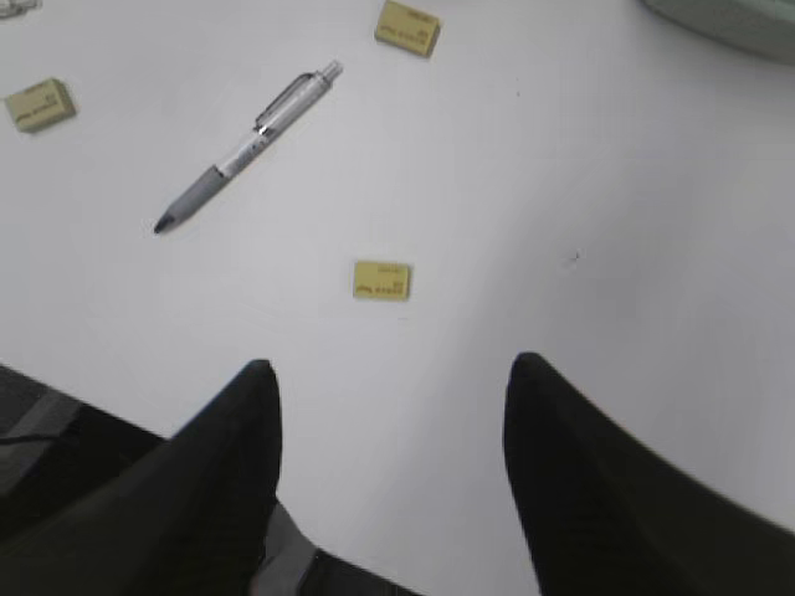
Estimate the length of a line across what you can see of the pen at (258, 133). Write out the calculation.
Real span: about 14.4 cm
Edge pixels: (154, 231), (336, 62)
Apparent span = sqrt((336 - 154)^2 + (231 - 62)^2) = 248 px
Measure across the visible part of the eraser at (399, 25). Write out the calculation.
Real span: about 3.3 cm
Edge pixels: (380, 18), (436, 39)
Apparent span = sqrt((436 - 380)^2 + (39 - 18)^2) = 60 px
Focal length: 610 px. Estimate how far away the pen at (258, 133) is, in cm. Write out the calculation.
Distance from the camera = focal length * real span / apparent span = 610 * 14.4 / 248 = 35.4 cm
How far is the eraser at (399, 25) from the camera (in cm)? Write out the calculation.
Distance from the camera = focal length * real span / apparent span = 610 * 3.3 / 60 = 33.5 cm
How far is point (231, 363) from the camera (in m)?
0.372
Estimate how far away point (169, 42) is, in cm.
35.3
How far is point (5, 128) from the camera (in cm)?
36.1
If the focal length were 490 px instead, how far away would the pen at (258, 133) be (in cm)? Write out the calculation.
Distance from the camera = focal length * real span / apparent span = 490 * 14.4 / 248 = 28.5 cm
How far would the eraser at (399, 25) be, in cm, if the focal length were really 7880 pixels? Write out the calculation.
Distance from the camera = focal length * real span / apparent span = 7880 * 3.3 / 60 = 433.4 cm
